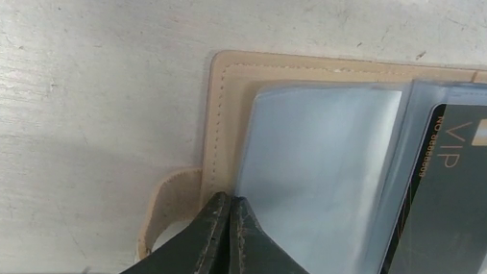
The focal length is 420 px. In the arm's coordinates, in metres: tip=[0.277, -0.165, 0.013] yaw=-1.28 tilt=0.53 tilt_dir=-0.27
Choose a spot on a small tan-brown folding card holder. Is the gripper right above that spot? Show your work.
Small tan-brown folding card holder: pixel (245, 72)
Going straight down, the gripper lands at: (226, 195)
Gap right in the picture ≈ 0.006 m
Gap up in the picture ≈ 0.046 m
Picture right, in the arm's axes = (cos(yaw), sin(yaw)) = (cos(-1.28), sin(-1.28)) = (0.287, -0.958)
Picture up, in the arm's axes = (-sin(yaw), cos(yaw)) = (0.958, 0.287)
Move = gap right * picture right + gap up * picture up = 0.006 * (0.287, -0.958) + 0.046 * (0.958, 0.287) = (0.046, 0.007) m
Goal = tip + move = (0.277, -0.165) + (0.046, 0.007) = (0.323, -0.158) m
Distance to move = sqrt(0.046^2 + 0.007^2) = 0.047 m
Lined up (within 0.02 m)? 0.047 >= 0.02, so no
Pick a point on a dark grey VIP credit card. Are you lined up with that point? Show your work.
Dark grey VIP credit card: pixel (479, 142)
Going straight down, the gripper lands at: (226, 195)
Gap right in the picture ≈ 0.100 m
Gap up in the picture ≈ 0.015 m
Picture right, in the arm's axes = (cos(yaw), sin(yaw)) = (cos(-1.28), sin(-1.28)) = (0.287, -0.958)
Picture up, in the arm's axes = (-sin(yaw), cos(yaw)) = (0.958, 0.287)
Move = gap right * picture right + gap up * picture up = 0.100 * (0.287, -0.958) + 0.015 * (0.958, 0.287) = (0.043, -0.091) m
Goal = tip + move = (0.277, -0.165) + (0.043, -0.091) = (0.320, -0.256) m
Distance to move = sqrt(0.043^2 + (-0.091)^2) = 0.101 m
Lined up (within 0.02 m)? 0.101 >= 0.02, so no
